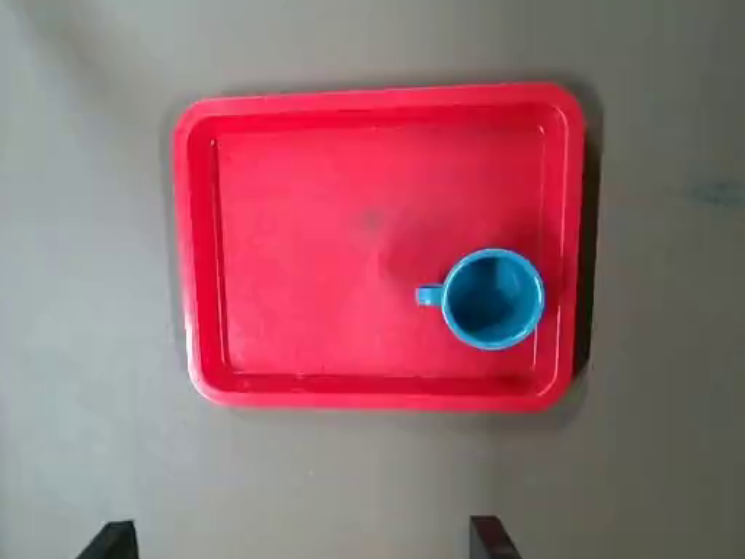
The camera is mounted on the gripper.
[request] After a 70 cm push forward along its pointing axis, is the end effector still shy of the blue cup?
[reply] Nope
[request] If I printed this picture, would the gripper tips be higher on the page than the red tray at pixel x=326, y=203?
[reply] Nope.
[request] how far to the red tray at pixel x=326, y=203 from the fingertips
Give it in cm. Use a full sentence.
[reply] Measured at the fingertips, my distance to the red tray is 37.6 cm.
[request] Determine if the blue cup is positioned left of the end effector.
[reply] Nope
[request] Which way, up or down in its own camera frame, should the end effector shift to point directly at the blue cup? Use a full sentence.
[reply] In the camera picture, the vertical way to aim at the blue cup is up.
